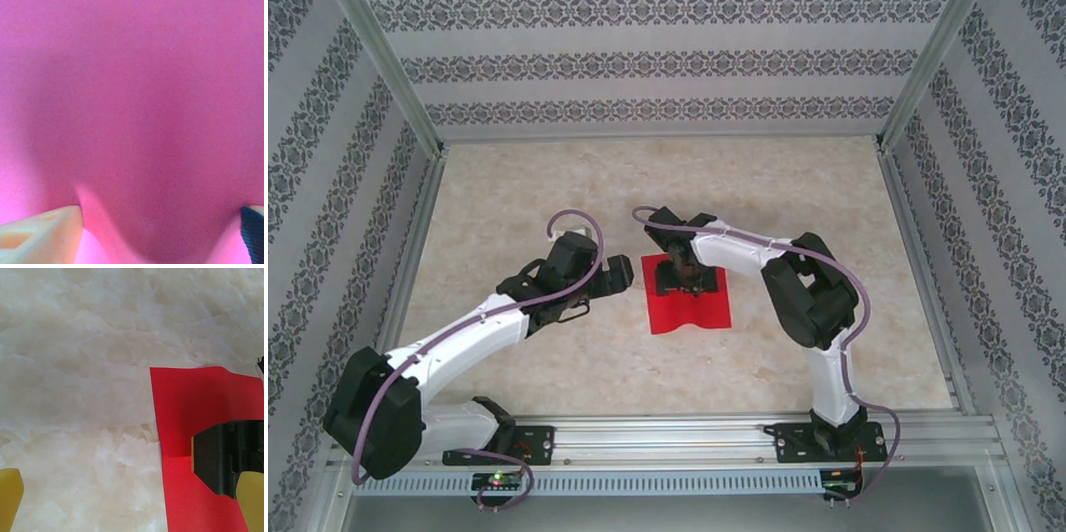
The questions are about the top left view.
How much should the hand move in the plane perpendicular to the gripper's axis to point right at the sheet located at (163, 82)? Roughly is fine.
0 centimetres to the left and 6 centimetres up
